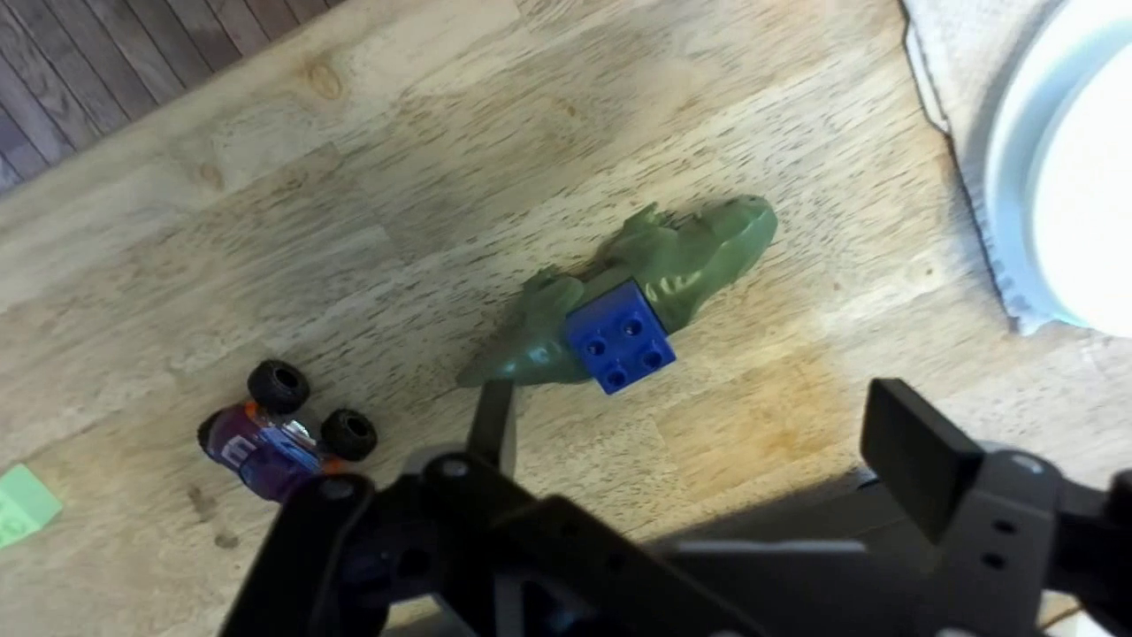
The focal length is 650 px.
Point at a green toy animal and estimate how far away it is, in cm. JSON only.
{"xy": [707, 253], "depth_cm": 26.3}
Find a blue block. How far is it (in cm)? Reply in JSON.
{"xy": [619, 339], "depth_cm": 24.7}
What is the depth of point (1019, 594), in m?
0.08
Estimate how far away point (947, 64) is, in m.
0.28
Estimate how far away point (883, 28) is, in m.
0.28
